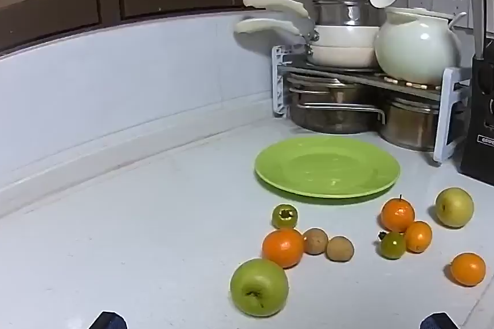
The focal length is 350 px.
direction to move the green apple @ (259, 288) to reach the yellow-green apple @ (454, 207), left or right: right
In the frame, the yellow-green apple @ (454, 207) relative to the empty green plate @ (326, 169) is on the right.
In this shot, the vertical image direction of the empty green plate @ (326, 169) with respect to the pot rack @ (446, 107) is down.
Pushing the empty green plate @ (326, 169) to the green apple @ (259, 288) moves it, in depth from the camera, closer
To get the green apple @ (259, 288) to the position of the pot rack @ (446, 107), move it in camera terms 28.0 cm to the right, 22.4 cm up and 20.4 cm forward.
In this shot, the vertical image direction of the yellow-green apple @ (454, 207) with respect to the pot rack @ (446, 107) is down.
